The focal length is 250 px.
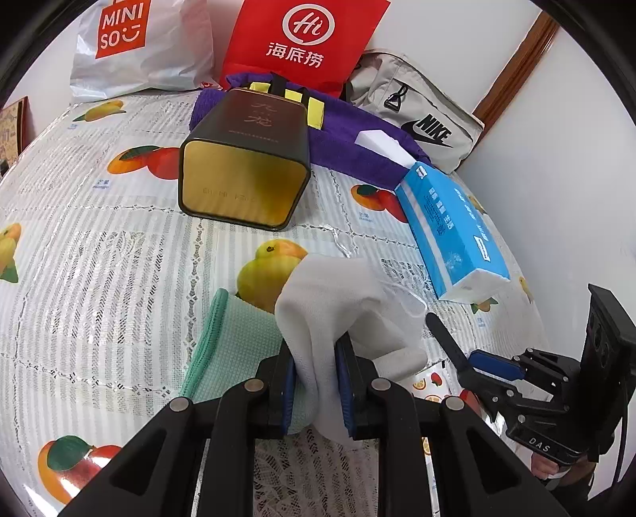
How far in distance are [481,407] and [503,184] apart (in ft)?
2.269

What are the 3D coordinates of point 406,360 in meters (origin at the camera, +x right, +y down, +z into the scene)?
(0.047, 0.043, 0.112)

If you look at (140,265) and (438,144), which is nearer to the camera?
(140,265)

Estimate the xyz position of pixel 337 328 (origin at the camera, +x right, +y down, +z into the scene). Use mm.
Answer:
(10, 23, 105)

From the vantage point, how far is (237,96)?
6.18 inches

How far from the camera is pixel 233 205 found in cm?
15.4

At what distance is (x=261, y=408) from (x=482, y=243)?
0.230 meters

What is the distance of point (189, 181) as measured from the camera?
0.133 metres

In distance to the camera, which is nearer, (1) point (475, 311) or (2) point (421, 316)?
(2) point (421, 316)

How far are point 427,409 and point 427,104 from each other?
52.6 cm

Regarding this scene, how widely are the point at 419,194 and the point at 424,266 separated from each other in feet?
0.273

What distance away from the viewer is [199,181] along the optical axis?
0.439 feet

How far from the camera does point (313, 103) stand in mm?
272

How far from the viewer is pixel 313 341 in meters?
0.099

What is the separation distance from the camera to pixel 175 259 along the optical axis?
0.134 metres

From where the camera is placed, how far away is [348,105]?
36.4cm

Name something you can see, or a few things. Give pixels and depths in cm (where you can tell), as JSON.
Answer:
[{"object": "bunched white cloth", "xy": [338, 298], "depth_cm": 10.7}, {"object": "folded green cloth", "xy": [234, 342], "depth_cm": 12.1}, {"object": "strap", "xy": [425, 306], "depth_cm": 19.3}, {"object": "purple towel", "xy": [349, 148], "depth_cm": 24.1}, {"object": "fruit-print tablecloth", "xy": [100, 238]}]
